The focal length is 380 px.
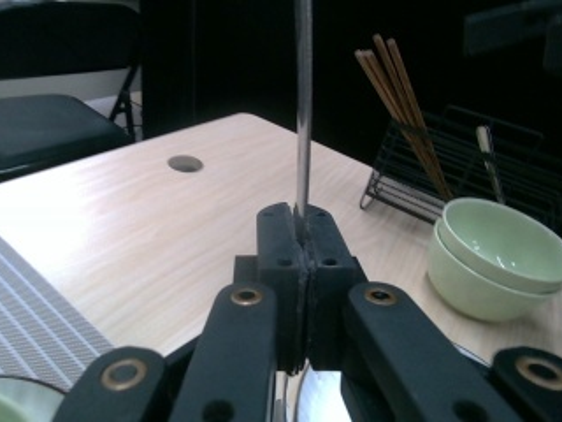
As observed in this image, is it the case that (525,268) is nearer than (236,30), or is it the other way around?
(525,268)

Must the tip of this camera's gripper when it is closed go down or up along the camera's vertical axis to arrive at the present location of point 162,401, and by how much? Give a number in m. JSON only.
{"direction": "down", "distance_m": 0.020}

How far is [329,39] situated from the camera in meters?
1.225

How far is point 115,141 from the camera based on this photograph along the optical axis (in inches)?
41.43

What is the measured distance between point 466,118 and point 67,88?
4.912ft

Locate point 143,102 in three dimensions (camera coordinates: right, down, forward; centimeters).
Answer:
(-56.7, -44.3, 152.3)

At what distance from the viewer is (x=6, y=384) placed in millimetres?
212

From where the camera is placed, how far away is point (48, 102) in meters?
1.112

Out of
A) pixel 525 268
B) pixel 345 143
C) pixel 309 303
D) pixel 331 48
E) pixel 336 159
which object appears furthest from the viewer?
pixel 345 143

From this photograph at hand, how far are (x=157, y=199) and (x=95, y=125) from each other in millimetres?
759

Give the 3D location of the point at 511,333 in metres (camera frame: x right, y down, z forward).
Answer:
(0.230, 0.122, 0.394)

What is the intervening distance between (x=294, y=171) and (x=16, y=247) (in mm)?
373

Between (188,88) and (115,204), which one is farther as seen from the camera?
(188,88)

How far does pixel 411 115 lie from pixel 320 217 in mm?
380

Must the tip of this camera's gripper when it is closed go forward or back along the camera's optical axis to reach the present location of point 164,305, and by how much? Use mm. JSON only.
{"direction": "forward", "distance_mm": 208}

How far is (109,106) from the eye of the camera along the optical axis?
5.595ft

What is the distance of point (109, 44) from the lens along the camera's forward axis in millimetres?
920

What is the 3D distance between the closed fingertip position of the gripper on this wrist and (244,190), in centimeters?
39.4

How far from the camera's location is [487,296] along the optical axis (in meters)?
0.356

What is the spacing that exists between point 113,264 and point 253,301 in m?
0.319

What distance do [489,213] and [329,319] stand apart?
40.8 centimetres

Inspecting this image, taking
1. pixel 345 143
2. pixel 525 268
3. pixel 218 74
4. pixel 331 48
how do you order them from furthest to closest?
pixel 218 74, pixel 345 143, pixel 331 48, pixel 525 268

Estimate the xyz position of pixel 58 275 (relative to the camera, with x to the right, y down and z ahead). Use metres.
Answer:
(-0.195, 0.056, 0.321)

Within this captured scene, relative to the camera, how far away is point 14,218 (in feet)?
1.194

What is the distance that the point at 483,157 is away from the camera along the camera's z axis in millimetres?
420

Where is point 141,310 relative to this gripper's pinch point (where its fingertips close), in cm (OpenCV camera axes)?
(-11.9, 7.6, 19.9)

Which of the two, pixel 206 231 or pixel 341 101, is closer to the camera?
pixel 206 231
